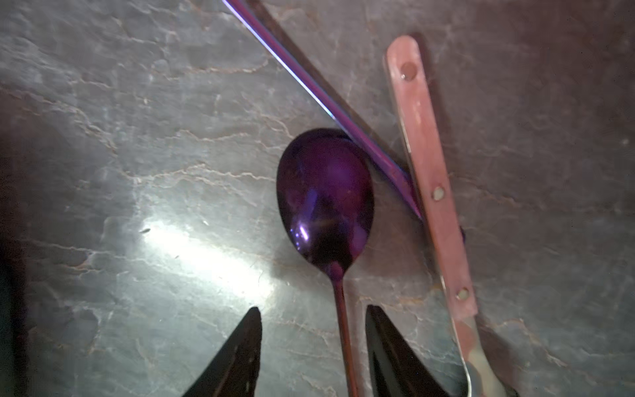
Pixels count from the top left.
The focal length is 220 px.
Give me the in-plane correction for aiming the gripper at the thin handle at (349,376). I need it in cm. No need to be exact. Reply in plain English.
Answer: About 2 cm right and 5 cm down.
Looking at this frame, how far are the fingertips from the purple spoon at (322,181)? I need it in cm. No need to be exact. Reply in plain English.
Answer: It measures 6 cm.
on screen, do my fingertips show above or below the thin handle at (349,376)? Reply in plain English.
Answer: In the frame, the fingertips are above the thin handle at (349,376).
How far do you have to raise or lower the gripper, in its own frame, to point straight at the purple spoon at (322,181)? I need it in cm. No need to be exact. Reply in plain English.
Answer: Move 5 cm up.
